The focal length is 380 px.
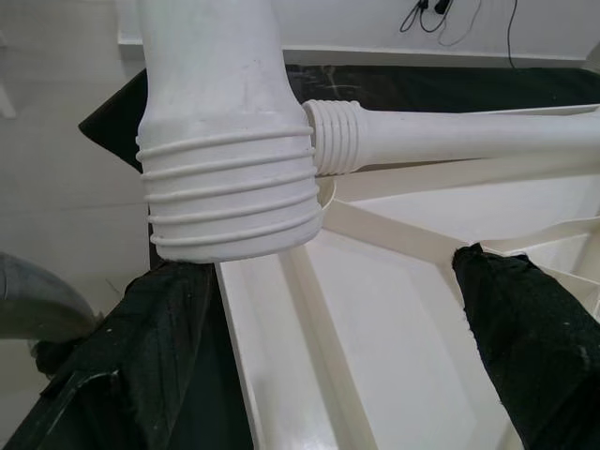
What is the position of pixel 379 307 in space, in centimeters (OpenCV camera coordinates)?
(5.0, 5.5, 24.4)

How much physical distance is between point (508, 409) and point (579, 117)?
37.1 cm

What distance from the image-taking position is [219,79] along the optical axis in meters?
0.094

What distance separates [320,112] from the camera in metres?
0.256

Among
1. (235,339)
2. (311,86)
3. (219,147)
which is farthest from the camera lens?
(311,86)

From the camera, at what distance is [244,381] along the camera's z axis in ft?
0.665

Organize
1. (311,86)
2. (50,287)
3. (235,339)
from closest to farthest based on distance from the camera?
1. (235,339)
2. (311,86)
3. (50,287)

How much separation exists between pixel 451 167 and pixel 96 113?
1.091 feet

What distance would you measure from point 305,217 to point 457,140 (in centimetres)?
24.2

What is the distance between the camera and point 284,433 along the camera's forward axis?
0.189 meters

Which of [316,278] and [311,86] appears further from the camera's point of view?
[311,86]

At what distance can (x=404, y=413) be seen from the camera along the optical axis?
0.222m

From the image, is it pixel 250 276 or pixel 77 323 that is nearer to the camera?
pixel 250 276

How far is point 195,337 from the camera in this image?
8.6 cm

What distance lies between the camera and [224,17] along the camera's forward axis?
0.098 m

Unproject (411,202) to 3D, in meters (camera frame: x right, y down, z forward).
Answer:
(0.090, -0.015, 0.308)

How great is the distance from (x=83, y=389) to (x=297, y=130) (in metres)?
0.070

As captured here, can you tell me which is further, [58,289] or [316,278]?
[58,289]

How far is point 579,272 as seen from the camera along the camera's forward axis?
0.297 m

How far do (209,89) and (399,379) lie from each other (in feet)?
0.673

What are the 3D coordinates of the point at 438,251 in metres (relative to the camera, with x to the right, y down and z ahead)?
(0.095, 0.020, 0.261)

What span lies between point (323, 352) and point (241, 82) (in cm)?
17.4

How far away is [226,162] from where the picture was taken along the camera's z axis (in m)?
0.088
